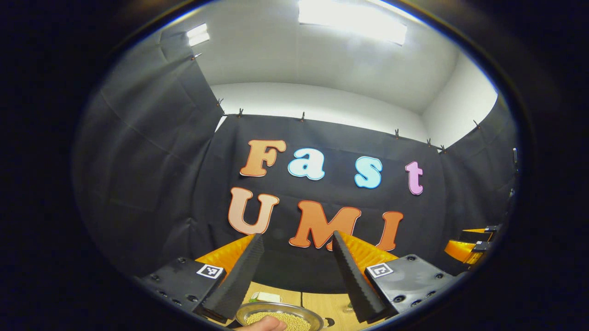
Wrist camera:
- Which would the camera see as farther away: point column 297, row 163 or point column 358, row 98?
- Point column 358, row 98 is farther.
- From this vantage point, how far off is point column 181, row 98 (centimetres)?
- 67.0 centimetres, roughly.
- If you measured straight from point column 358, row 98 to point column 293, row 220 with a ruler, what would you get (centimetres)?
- Roughly 247.9 centimetres in a straight line.
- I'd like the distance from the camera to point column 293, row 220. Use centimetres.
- Around 77.8 centimetres.
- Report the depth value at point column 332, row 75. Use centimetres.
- About 193.3 centimetres.
